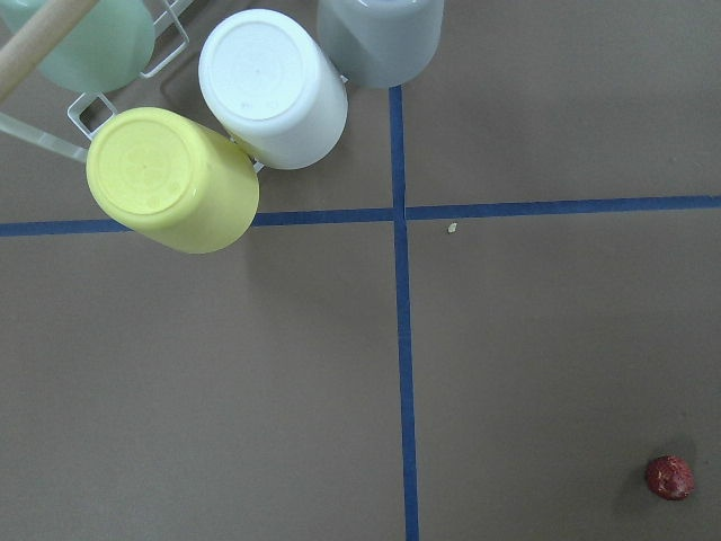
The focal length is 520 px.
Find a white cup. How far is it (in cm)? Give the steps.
Location: (272, 87)
Endpoints: (227, 128), (319, 49)
Size in the image = sqrt((319 - 227)**2 + (128 - 49)**2) = 121 px
Actual size ~ 5.7 cm
Distance = focal length * actual size / size in the image = 520 * 5.7 / 121 = 24.5 cm
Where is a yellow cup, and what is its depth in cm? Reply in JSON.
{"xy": [166, 175], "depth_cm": 24.1}
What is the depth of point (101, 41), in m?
0.283
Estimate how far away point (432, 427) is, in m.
0.394
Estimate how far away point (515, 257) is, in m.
0.393
